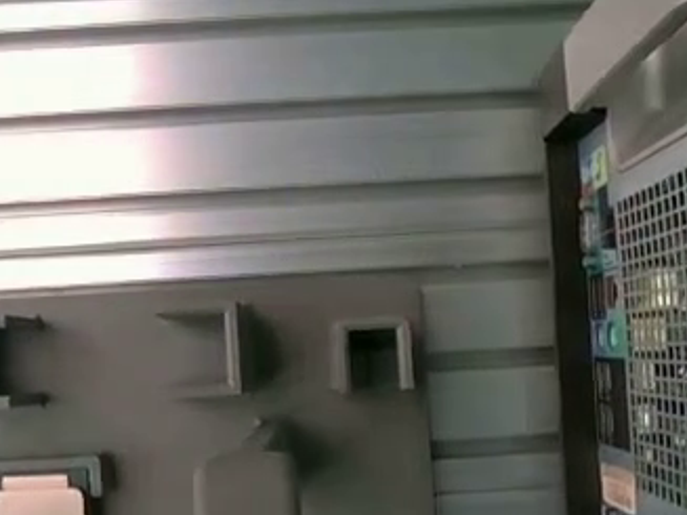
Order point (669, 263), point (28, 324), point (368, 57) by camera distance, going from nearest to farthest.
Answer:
1. point (669, 263)
2. point (28, 324)
3. point (368, 57)

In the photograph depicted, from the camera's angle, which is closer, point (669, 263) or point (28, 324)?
point (669, 263)

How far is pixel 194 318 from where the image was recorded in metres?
0.353

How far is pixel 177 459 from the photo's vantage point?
0.365 m

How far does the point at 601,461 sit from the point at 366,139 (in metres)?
0.177

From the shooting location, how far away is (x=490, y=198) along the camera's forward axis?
1.272 ft

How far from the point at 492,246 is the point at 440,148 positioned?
2.02 inches

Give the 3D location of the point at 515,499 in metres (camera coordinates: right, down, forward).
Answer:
(0.078, 0.110, 0.373)

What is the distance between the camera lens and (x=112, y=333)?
14.59 inches

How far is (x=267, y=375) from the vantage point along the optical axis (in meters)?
0.371

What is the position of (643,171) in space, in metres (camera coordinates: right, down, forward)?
(0.107, -0.030, 0.300)

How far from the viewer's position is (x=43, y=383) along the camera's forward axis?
36.8 centimetres

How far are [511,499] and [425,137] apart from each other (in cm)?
17.0

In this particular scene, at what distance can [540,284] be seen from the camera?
38.4 centimetres

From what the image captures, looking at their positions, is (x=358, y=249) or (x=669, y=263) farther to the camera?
(x=358, y=249)

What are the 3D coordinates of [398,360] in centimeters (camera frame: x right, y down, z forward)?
(2.4, 4.5, 35.9)

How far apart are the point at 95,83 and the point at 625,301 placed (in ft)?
0.826

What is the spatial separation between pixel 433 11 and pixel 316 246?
0.122m

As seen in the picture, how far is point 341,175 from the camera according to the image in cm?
38.7

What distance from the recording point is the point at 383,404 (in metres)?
0.371

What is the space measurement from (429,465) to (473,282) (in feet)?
0.280

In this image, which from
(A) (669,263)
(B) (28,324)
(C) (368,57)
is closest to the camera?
(A) (669,263)
